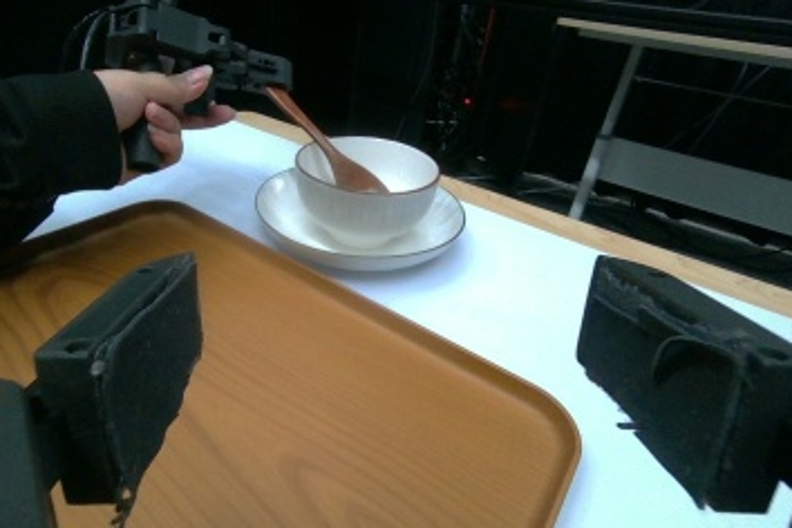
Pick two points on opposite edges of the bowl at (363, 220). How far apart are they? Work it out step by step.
Physical span: about 10.2 cm
Edges: (298, 192), (435, 192)
Span in the image = 435 - 298 = 137 px
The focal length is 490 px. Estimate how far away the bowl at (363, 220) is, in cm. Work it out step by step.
Distance from the camera = focal length * physical span / span in the image = 490 * 10.2 / 137 = 36.5 cm
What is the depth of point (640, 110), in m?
1.647
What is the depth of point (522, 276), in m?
0.399
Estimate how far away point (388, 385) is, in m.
0.282
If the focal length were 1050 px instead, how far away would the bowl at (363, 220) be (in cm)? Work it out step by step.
Distance from the camera = focal length * physical span / span in the image = 1050 * 10.2 / 137 = 78.2 cm
